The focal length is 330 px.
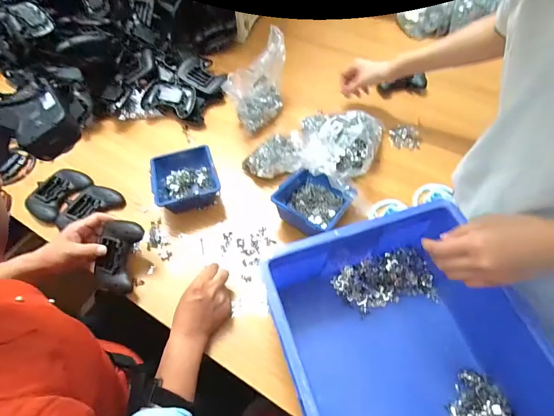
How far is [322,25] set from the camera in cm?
100.4

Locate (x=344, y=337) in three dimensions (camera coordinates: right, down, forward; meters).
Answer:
(0.111, 0.214, 0.548)

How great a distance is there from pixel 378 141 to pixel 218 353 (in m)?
0.52

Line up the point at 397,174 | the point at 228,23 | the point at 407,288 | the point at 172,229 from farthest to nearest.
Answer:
the point at 228,23 → the point at 397,174 → the point at 172,229 → the point at 407,288

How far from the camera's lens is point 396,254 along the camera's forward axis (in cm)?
59.0

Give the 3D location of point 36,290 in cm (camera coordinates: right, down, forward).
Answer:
(-36.5, 12.6, 50.2)

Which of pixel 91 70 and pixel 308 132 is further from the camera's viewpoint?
pixel 91 70

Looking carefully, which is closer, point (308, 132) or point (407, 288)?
point (407, 288)

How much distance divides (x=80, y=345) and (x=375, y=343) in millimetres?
436

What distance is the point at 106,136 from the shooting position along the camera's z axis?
0.79 m

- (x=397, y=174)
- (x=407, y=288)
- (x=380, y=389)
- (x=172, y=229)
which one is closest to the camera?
(x=380, y=389)

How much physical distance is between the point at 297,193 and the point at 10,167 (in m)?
0.63

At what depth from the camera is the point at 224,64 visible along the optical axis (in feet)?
2.96

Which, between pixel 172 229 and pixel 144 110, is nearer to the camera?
pixel 172 229

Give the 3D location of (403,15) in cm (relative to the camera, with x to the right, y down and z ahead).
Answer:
(37.2, -56.6, 97.4)

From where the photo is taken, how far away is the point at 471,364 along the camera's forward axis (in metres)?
0.52

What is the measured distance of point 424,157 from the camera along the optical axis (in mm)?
754

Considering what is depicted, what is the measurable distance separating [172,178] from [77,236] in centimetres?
20.4

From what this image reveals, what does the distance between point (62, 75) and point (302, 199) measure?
67.1 cm

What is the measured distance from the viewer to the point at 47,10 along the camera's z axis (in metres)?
0.91

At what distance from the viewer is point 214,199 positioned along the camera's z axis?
2.199ft

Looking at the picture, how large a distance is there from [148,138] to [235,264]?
397 mm

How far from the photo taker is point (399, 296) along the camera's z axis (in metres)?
0.57
